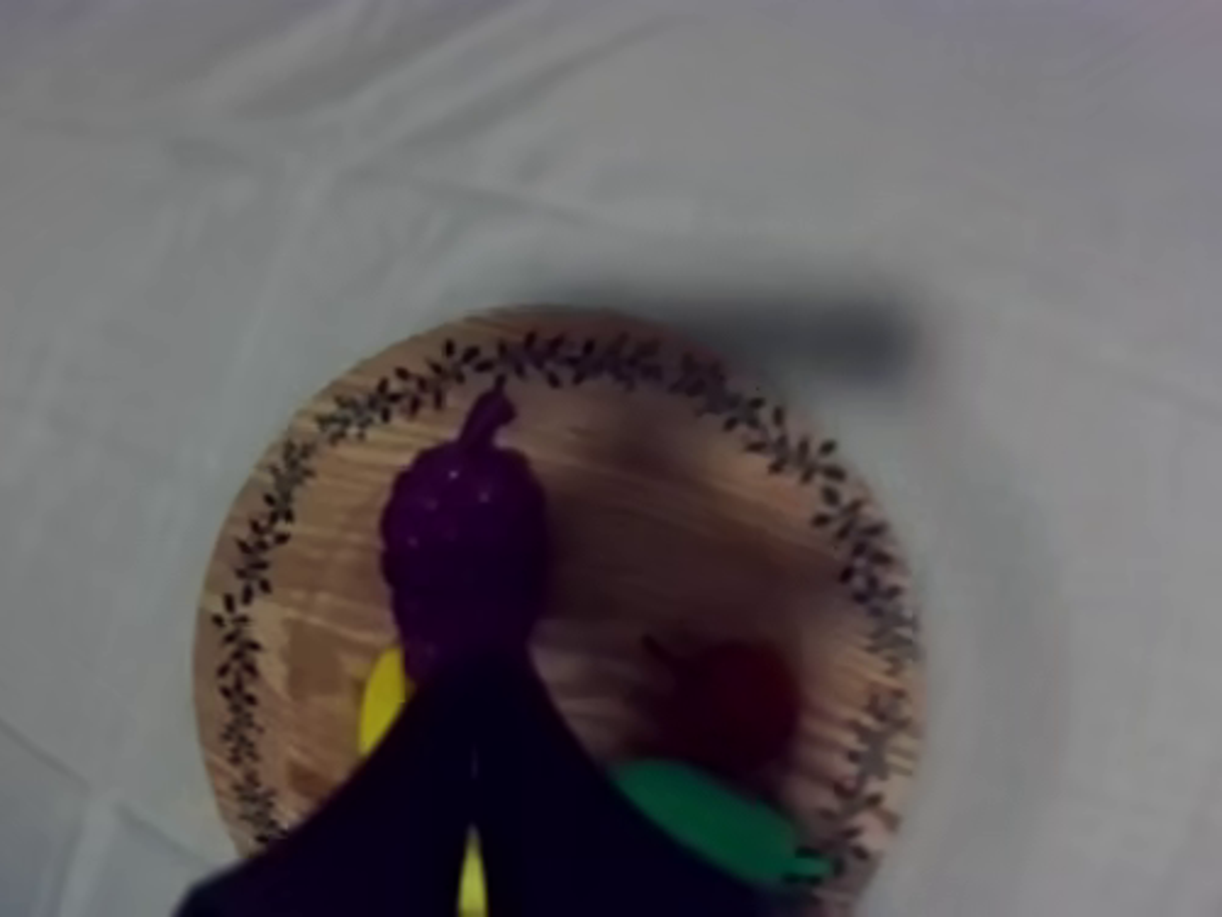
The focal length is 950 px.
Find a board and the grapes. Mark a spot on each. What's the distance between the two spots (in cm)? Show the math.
Board: pixel (811, 488), depth ≈ 35.0 cm
Grapes: pixel (464, 537), depth ≈ 36.2 cm
Offset across the image ≈ 13.3 cm
Depth offset = 36.2 - 35.0 = 1.2 cm
Straight-line distance = sqrt(offset across the image^2 + depth offset^2) = sqrt(13.3^2 + 1.2^2) = 13.4 cm
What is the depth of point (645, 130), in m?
0.393
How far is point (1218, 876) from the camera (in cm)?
29.2
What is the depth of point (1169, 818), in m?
0.303
